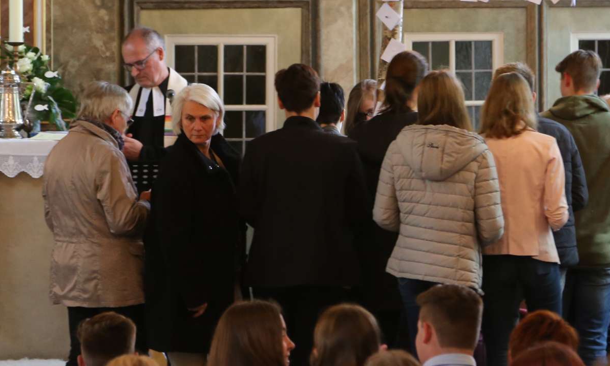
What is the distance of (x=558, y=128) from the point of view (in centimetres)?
880

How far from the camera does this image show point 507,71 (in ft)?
28.7

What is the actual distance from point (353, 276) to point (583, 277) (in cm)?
141

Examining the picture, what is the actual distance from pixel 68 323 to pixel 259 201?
2111 mm

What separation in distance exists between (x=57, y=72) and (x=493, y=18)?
5.11 meters

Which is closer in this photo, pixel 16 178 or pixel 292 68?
pixel 292 68

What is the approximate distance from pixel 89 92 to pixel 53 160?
1.03 ft

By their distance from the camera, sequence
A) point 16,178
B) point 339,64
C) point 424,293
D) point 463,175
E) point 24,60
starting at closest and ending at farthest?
point 424,293 < point 463,175 < point 16,178 < point 24,60 < point 339,64

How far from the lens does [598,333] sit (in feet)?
30.4

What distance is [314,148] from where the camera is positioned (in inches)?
326

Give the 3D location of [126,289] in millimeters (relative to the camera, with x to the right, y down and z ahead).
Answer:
(-718, 430, 8757)

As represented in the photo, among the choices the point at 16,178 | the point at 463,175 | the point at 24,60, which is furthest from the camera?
the point at 24,60

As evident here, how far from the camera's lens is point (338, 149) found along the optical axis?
8314 millimetres

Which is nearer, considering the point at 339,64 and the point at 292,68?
the point at 292,68

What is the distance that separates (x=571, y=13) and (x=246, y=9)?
300 cm

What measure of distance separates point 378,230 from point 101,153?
1.20 meters

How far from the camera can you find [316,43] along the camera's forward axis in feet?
63.4

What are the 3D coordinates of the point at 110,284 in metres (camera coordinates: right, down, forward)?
(-0.78, 0.41, 8.70)

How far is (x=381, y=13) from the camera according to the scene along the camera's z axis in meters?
12.7

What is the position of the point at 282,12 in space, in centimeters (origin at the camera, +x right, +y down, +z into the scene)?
(-20, -152, 1940)

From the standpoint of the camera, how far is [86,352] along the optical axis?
6.54 m

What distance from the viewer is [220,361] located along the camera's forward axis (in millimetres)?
6205

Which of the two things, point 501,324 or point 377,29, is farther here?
point 377,29
